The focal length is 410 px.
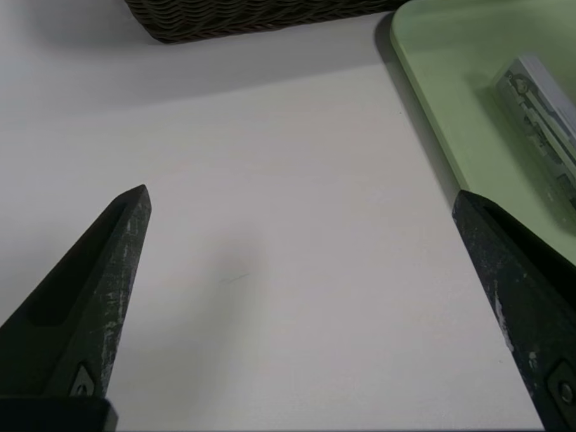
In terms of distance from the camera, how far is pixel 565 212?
10.37 inches

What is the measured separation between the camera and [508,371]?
0.225m

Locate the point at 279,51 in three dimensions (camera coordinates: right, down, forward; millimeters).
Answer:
(-7, -121, 299)

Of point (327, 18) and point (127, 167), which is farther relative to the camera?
point (327, 18)

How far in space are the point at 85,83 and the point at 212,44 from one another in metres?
0.093

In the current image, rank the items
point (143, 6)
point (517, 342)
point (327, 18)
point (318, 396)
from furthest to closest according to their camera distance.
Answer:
point (327, 18) → point (143, 6) → point (318, 396) → point (517, 342)

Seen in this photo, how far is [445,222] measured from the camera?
0.841 feet

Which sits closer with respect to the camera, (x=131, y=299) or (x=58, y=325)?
(x=58, y=325)

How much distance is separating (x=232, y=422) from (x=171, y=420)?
3.0 centimetres

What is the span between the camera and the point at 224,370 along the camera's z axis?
0.211 m

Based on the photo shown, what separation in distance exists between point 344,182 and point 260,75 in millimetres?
100

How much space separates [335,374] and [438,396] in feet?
0.178

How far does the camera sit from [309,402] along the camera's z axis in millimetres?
209

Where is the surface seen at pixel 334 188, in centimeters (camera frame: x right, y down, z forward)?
(2.9, -1.8, 25.9)

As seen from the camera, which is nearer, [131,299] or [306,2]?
[131,299]

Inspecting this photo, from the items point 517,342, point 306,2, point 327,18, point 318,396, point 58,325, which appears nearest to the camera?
point 58,325

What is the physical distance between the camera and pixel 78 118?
0.861 feet

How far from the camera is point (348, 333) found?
0.225m

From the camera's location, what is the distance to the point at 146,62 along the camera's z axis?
0.936ft

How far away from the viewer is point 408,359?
0.729 ft

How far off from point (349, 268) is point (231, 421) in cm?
10.3

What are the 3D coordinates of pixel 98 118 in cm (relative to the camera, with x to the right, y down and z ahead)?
(-12.6, -6.4, 26.3)

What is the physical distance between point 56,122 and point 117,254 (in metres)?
0.214
